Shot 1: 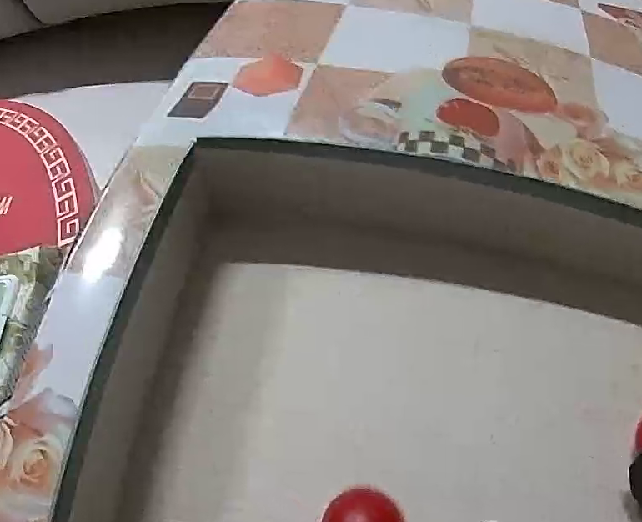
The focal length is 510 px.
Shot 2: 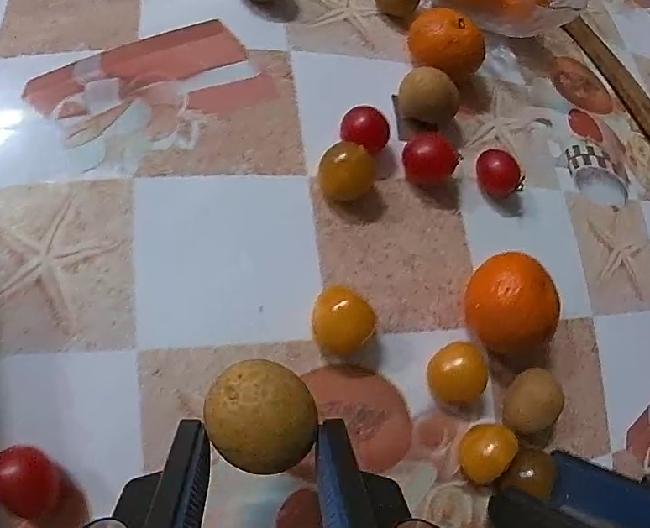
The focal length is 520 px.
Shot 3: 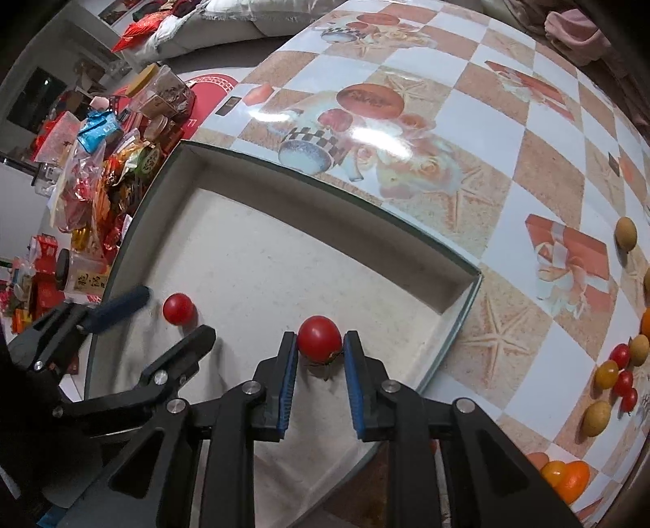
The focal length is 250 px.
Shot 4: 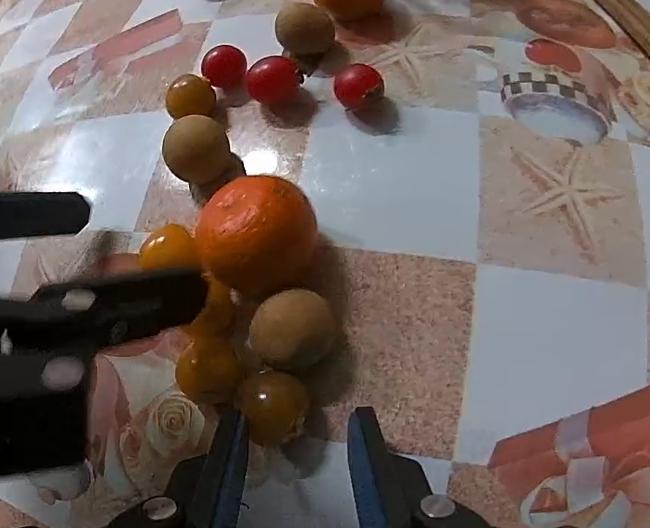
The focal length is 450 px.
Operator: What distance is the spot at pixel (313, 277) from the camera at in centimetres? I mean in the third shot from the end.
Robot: 18.7
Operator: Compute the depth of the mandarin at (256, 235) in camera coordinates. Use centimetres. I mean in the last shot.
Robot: 12.2
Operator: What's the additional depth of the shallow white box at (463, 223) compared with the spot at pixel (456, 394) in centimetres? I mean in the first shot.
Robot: 2.1
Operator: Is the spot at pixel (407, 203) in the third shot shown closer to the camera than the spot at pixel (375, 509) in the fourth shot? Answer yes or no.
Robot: No.
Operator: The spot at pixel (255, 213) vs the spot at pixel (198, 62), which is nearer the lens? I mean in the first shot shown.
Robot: spot at pixel (255, 213)
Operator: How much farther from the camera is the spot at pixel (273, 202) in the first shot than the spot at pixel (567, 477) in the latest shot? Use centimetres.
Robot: 5.7
